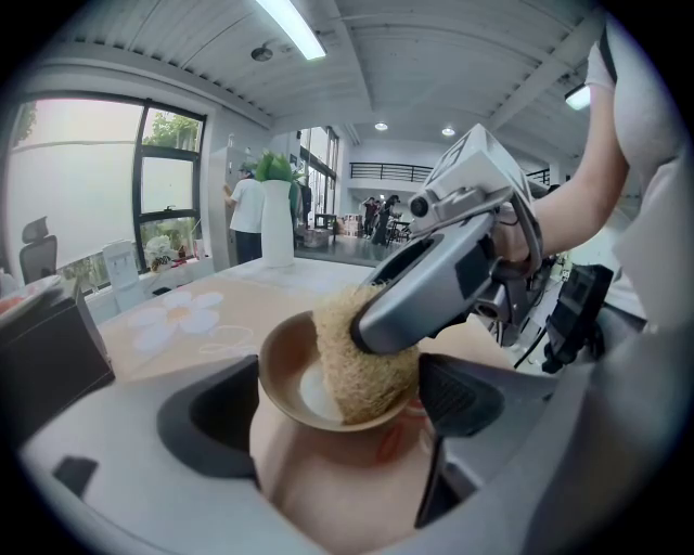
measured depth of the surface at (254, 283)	1 foot
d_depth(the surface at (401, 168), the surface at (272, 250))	15 feet
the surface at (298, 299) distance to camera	1 foot
